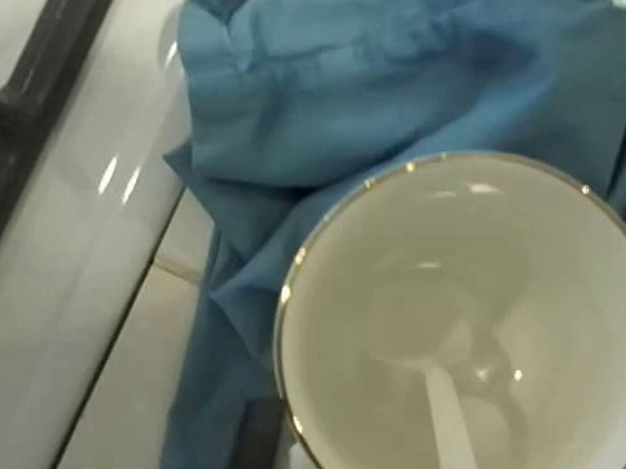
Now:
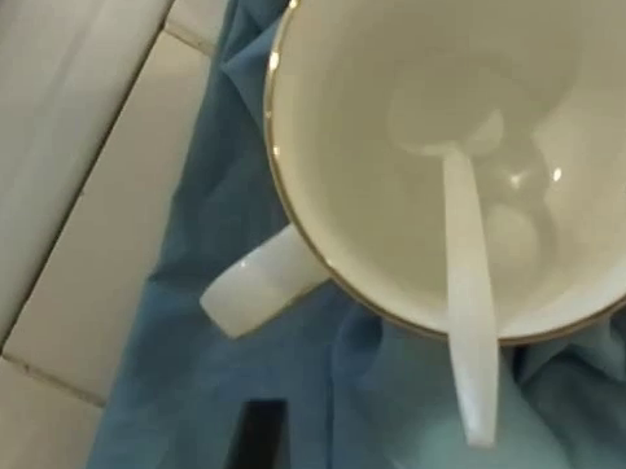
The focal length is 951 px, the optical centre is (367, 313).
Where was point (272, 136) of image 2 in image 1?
[281, 366]
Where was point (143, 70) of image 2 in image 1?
[136, 300]
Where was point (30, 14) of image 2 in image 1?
[29, 258]
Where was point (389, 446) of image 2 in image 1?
out of view
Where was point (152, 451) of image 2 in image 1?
out of view
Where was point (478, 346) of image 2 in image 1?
out of view
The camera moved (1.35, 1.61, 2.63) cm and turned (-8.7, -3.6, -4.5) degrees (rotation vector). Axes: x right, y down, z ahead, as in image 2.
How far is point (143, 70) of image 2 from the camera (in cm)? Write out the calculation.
Same point in image 1: (136, 300)
Lens distortion: small
Corrected for the turn = (136, 300) rotated by (8.7, 3.6, 4.5) degrees = (203, 139)
Shift in y = 139 - 70 = 69 px
Pixels from centre = 139 - 313 = -174 px
Depth = (focal length × move down - pixels from centre × move ahead) / shift = (951 × 1.61 - (-174) × 2.63) / 69 = (1531.11 - (-457.62)) / 69 = 1988.73 / 69 = 28.8 cm
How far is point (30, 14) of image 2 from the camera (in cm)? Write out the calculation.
Same point in image 1: (29, 258)
Lens distortion: small
Corrected for the turn = (29, 258) rotated by (8.7, 3.6, 4.5) degrees = (99, 89)
Shift in y = 89 - 14 = 75 px
Pixels from centre = 89 - 313 = -224 px
Depth = (focal length × move down - pixels from centre × move ahead) / shift = (951 × 1.61 - (-224) × 2.63) / 75 = (1531.11 - (-589.12)) / 75 = 2120.23 / 75 = 28.3 cm
